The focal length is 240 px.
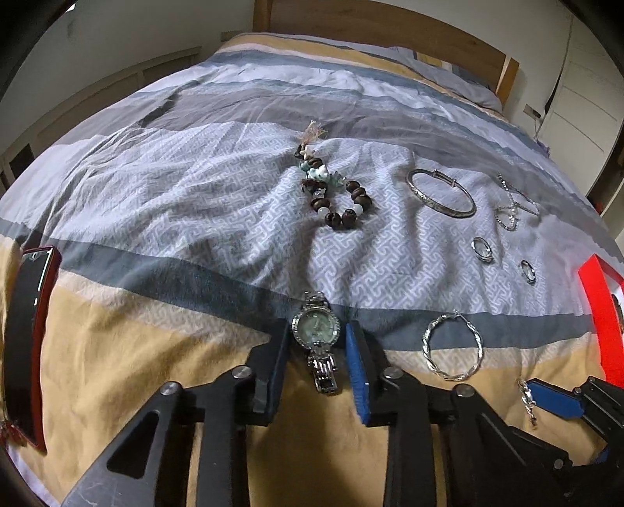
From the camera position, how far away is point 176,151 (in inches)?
7.03

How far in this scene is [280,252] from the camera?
0.12 metres

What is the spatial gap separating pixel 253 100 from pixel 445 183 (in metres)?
0.27

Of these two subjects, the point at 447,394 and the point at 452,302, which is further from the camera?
the point at 452,302

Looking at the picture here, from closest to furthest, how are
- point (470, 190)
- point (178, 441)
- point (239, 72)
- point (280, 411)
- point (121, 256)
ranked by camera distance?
1. point (178, 441)
2. point (280, 411)
3. point (121, 256)
4. point (470, 190)
5. point (239, 72)

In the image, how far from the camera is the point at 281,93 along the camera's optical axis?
30.8 centimetres

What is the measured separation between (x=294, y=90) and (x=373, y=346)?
0.41 metres

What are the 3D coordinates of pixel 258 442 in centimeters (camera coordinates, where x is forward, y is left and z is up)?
(7.3, 2.3, -6.9)

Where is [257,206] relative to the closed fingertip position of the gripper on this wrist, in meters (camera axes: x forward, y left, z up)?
(0.010, 0.036, 0.071)

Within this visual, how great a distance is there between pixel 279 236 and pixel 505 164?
429 millimetres

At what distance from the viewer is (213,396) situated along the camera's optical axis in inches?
2.43

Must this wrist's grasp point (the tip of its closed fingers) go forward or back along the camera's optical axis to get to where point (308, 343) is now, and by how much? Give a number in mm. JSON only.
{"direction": "back", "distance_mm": 29}

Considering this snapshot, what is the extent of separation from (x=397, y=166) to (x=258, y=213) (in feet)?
0.46

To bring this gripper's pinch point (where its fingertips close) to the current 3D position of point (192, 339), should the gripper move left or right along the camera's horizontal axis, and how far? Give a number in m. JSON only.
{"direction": "left", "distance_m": 0.054}

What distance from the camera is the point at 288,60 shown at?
0.65 meters

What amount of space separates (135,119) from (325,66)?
688 millimetres

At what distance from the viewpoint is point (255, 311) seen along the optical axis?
4.06 inches

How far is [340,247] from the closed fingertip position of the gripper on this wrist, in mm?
47

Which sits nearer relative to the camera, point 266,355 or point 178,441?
point 178,441

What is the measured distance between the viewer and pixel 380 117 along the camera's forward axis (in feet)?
0.94

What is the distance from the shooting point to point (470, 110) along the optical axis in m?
0.63

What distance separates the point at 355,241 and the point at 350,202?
34 mm

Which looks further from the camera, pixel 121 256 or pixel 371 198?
pixel 371 198

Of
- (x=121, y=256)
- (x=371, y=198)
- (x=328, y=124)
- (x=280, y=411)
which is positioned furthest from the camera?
(x=328, y=124)

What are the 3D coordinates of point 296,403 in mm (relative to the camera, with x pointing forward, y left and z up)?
(86, 8, -56)

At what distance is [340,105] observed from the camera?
0.29 metres

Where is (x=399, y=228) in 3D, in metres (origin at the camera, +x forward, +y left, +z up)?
(0.149, -0.054, 0.024)
